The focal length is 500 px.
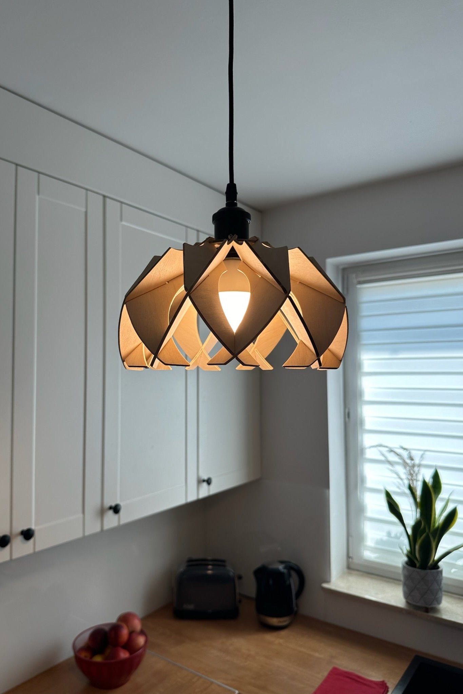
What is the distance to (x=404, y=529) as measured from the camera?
6.64 feet

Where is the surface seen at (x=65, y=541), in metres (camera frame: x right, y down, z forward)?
(-0.48, 0.56, 1.45)

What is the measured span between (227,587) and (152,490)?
0.62 metres

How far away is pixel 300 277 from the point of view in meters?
0.75

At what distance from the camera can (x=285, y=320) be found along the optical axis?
2.78 ft

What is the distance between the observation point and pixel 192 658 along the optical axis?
5.63ft

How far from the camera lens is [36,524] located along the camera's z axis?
1.38 m

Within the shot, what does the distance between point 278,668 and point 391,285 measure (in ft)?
4.98

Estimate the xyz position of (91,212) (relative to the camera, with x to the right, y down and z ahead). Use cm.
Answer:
(-44, -42, 156)

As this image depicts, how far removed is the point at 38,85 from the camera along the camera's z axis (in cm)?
133

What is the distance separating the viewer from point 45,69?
1.26 meters

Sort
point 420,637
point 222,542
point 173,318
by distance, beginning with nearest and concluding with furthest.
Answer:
point 173,318
point 420,637
point 222,542

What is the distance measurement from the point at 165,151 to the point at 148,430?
97 cm

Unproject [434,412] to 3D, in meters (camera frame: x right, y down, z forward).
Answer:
(0.82, 0.27, 2.03)

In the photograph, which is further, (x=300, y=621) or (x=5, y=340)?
(x=300, y=621)

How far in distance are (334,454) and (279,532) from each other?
431mm

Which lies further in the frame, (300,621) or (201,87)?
(300,621)

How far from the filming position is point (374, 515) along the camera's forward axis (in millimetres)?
2150

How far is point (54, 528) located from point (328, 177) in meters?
1.57

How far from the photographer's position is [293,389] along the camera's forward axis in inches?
87.4

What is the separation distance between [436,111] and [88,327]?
1221 mm

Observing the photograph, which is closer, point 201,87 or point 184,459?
point 201,87

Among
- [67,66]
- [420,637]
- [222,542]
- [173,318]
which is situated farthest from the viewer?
[222,542]
